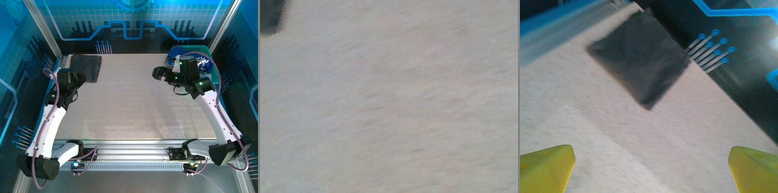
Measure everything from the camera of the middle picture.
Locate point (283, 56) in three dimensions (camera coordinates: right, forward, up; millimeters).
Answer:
(-160, 575, 61)

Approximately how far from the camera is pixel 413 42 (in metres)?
0.456

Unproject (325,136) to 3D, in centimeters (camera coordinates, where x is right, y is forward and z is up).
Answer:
(-8.3, 50.4, -5.1)

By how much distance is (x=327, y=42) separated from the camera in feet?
1.744

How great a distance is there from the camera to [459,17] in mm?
430

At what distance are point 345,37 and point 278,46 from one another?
13.5 centimetres

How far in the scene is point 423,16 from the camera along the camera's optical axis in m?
0.456

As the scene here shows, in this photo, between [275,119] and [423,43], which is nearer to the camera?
[423,43]

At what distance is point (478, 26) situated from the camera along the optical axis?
1.366 feet

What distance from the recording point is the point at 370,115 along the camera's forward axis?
0.472m

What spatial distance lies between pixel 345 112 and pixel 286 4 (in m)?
0.224

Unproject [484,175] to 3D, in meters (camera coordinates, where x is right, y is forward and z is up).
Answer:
(0.092, 0.390, -0.076)

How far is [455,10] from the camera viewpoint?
0.434m

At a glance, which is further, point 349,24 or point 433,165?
point 349,24

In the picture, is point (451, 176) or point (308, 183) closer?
point (451, 176)

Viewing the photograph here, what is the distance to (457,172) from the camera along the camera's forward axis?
1.326 ft

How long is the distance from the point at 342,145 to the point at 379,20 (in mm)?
164

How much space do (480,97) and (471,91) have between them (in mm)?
11

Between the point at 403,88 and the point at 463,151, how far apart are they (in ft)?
0.329

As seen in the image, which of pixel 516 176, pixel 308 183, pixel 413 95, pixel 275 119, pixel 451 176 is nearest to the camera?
pixel 516 176

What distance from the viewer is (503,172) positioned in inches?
14.97

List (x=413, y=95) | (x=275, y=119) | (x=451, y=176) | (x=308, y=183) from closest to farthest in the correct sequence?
(x=451, y=176) → (x=413, y=95) → (x=308, y=183) → (x=275, y=119)

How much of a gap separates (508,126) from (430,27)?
0.143m
